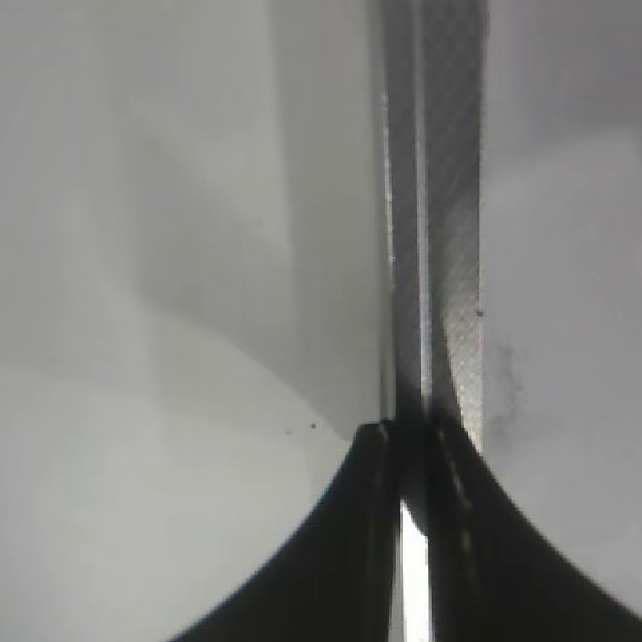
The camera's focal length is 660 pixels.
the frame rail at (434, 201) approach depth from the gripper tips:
9 mm
